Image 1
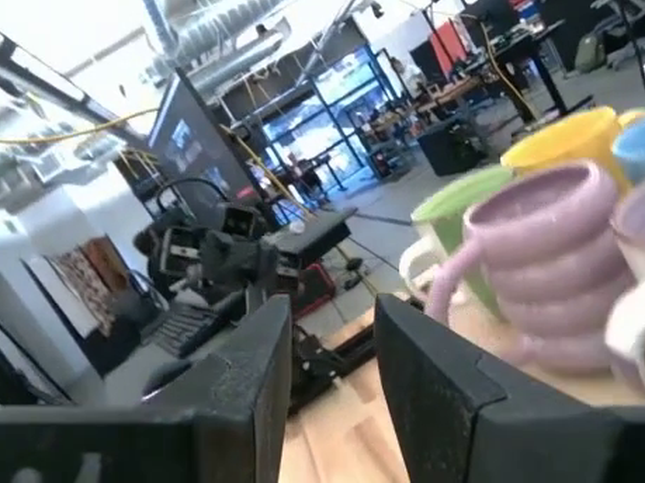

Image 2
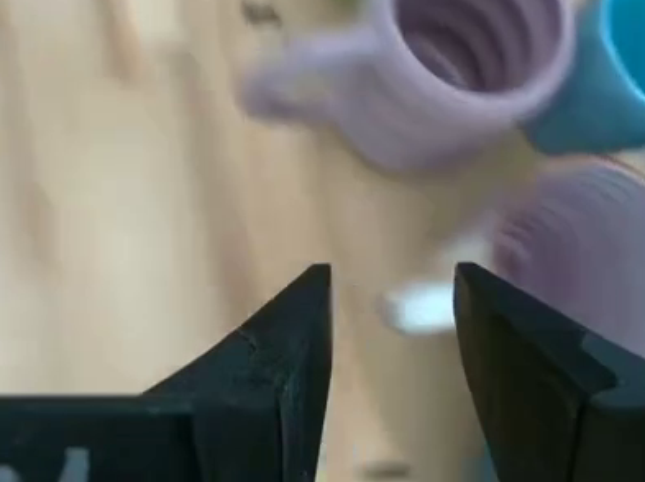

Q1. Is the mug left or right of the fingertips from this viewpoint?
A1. Right

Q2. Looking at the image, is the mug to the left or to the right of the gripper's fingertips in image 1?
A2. Right

